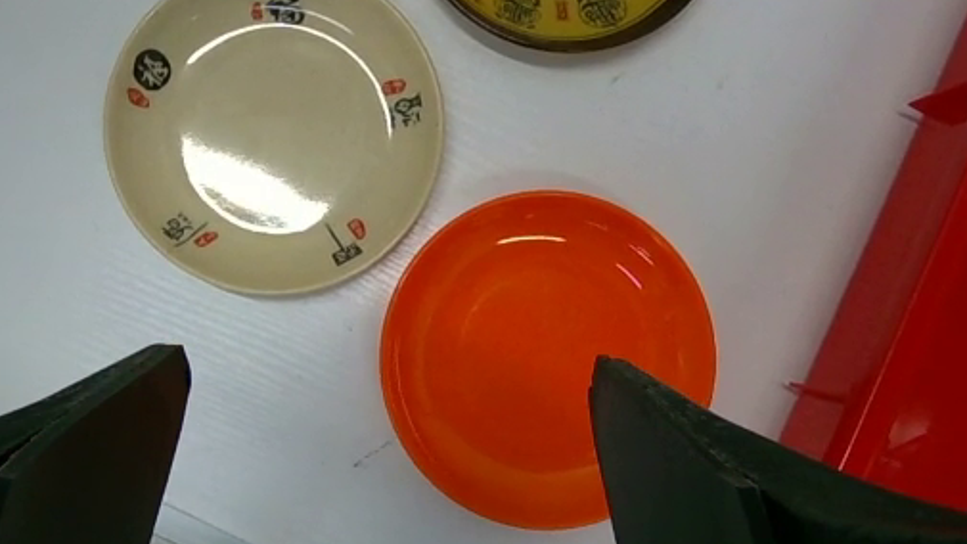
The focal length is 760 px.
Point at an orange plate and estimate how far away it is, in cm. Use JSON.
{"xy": [548, 355], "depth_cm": 34.5}
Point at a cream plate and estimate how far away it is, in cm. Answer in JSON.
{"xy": [274, 125], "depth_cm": 34.6}
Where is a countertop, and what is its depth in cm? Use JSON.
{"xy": [31, 259], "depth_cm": 34.6}
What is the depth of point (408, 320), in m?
0.34
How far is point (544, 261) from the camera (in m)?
0.34
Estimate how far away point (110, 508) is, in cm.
11.4
